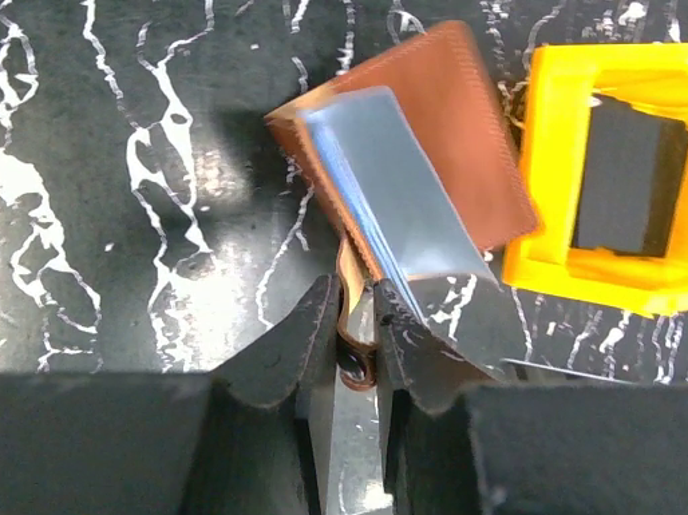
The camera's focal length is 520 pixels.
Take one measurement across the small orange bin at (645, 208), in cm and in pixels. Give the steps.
Physical size ≈ 12.2 cm
Edge pixels: (645, 44), (645, 313)
Apparent size = 313 - 44 = 269 px
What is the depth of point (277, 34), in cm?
22.1
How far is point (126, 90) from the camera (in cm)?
19.8
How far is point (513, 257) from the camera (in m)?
0.261
